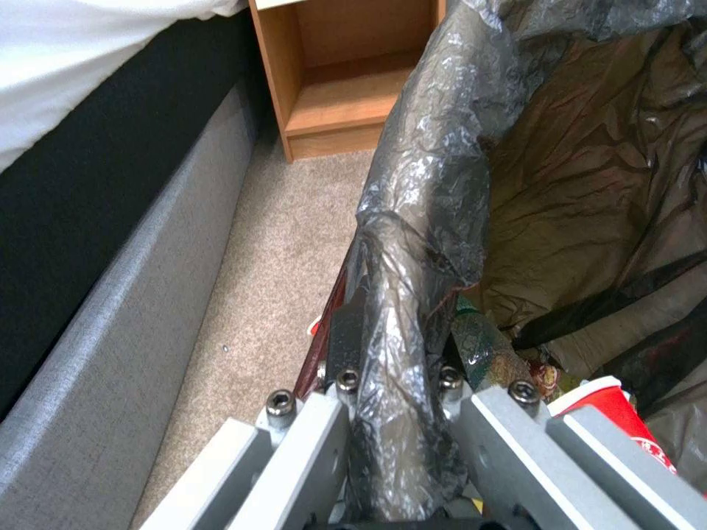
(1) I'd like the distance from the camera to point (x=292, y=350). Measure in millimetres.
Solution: 602 millimetres
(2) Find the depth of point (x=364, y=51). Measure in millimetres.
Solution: 1042 millimetres
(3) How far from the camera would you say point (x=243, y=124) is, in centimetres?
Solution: 82.4 centimetres
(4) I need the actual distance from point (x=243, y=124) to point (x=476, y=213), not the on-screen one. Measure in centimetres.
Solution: 78.8 centimetres
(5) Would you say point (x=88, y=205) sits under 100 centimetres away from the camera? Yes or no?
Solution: yes
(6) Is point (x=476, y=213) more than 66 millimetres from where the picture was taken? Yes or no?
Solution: yes
